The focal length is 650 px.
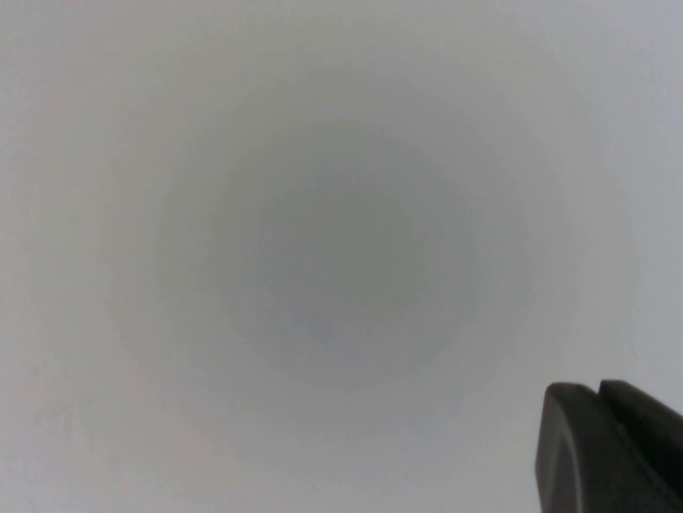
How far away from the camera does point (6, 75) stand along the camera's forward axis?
314 mm

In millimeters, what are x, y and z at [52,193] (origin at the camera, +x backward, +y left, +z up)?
(-329, 146, 34)

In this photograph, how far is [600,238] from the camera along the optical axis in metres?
0.352

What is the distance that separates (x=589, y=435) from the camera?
92 mm

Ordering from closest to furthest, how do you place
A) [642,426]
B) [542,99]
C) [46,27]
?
[642,426]
[46,27]
[542,99]

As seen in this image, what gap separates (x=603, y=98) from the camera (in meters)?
0.348

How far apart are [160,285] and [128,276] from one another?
1.7 cm

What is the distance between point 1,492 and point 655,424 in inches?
13.39

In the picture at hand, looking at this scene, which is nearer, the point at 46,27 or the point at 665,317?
the point at 46,27

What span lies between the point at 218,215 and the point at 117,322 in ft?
0.247

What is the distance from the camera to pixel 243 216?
0.340 metres

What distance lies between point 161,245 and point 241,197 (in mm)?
48

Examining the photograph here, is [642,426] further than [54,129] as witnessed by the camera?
No

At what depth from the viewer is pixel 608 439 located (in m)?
0.090

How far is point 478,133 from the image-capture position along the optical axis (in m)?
0.345

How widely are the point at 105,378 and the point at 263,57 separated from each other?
0.607 feet

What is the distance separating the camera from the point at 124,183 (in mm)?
335

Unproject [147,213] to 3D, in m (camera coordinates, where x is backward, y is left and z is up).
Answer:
(-0.337, 0.101, 0.025)

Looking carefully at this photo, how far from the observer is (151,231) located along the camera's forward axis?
0.337 metres

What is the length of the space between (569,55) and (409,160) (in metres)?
0.101

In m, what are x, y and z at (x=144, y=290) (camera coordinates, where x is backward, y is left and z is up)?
(-0.338, 0.103, -0.015)

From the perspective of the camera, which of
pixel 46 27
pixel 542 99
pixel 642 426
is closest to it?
pixel 642 426

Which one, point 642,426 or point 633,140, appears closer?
point 642,426
